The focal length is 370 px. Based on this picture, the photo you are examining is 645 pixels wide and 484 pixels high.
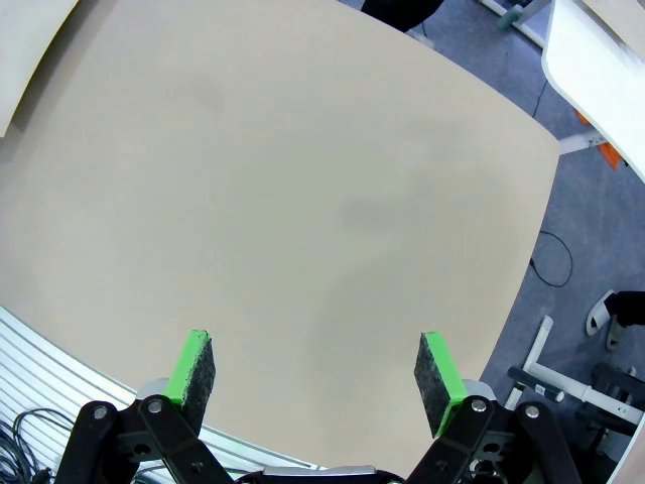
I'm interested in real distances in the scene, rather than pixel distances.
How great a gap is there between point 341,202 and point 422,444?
36.7cm

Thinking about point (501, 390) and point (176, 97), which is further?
point (501, 390)

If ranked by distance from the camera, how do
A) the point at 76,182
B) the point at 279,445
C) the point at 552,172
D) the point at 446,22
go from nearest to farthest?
the point at 76,182 → the point at 279,445 → the point at 552,172 → the point at 446,22

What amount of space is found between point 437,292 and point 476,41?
5.152ft

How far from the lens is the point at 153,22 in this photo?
15.49 inches

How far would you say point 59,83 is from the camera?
374 mm

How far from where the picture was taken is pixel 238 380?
0.431 m

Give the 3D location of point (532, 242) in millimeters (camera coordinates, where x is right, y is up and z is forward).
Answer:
(316, 10, 490)

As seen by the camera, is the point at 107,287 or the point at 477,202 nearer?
the point at 107,287

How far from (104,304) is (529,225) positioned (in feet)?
1.980

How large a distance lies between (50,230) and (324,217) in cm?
36.6

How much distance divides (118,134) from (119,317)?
23.0 cm

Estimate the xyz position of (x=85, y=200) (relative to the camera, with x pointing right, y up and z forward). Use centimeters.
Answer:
(-30.3, 6.2, 39.4)

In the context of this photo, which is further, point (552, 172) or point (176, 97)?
point (552, 172)

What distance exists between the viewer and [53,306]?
0.392m

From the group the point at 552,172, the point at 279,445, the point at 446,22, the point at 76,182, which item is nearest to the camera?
the point at 76,182

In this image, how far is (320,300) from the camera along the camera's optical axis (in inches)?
17.46

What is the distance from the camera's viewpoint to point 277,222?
43.3 centimetres

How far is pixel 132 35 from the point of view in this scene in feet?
1.281

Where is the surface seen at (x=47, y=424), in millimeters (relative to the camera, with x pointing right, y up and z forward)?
(-552, -351, 518)

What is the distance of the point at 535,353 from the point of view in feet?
4.649

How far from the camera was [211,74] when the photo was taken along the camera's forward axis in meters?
0.410

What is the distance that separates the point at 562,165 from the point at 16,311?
2032mm
